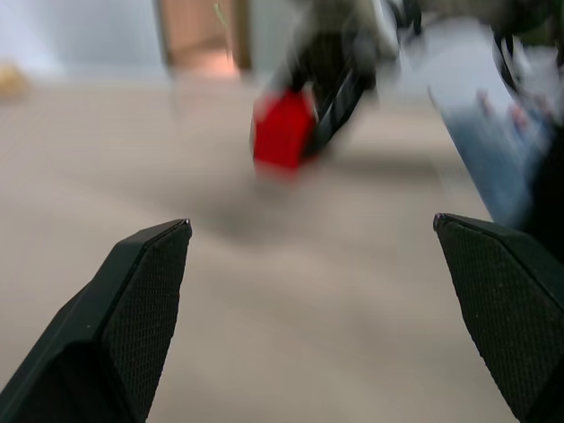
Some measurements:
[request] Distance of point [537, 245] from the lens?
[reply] 7 centimeters
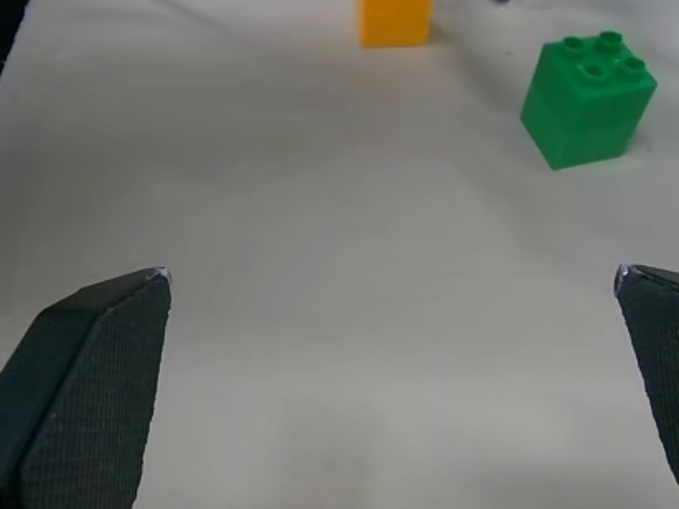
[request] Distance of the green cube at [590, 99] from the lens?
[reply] 22 centimeters
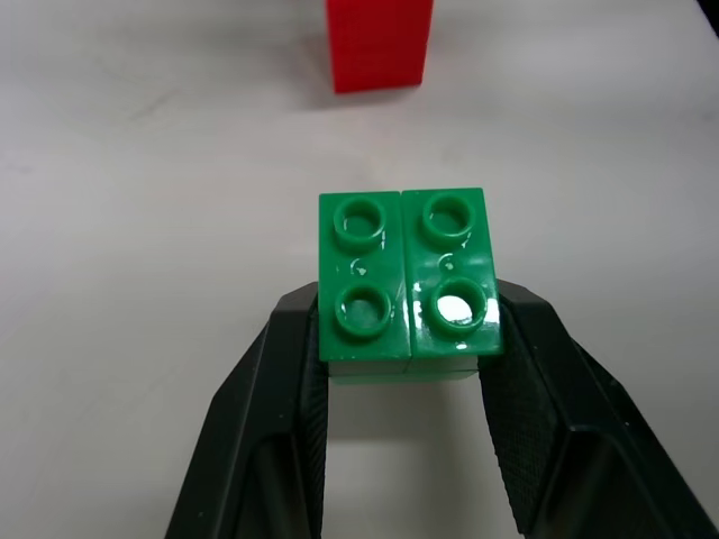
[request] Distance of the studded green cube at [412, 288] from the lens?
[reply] 8 centimeters
